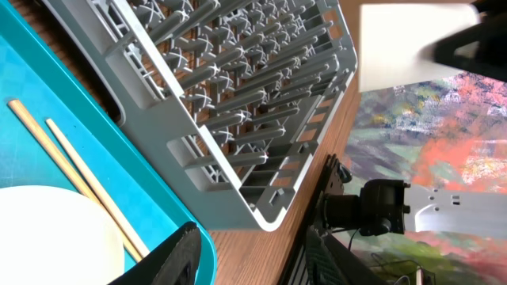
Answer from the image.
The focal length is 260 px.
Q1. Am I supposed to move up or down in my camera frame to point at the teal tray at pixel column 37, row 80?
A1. That's a move up.

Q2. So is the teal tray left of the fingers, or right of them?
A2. Left, no doubt.

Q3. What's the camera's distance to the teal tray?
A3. It's 8.3 in away.

